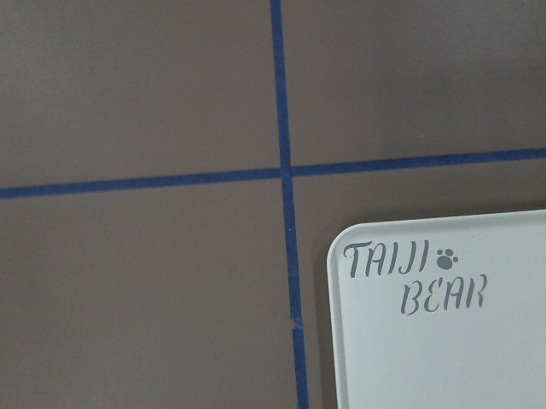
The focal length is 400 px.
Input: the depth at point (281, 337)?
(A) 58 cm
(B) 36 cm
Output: (B) 36 cm
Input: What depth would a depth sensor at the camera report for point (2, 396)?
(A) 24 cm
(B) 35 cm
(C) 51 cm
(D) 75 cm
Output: (B) 35 cm
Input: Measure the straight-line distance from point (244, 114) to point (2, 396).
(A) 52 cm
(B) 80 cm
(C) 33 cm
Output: (C) 33 cm
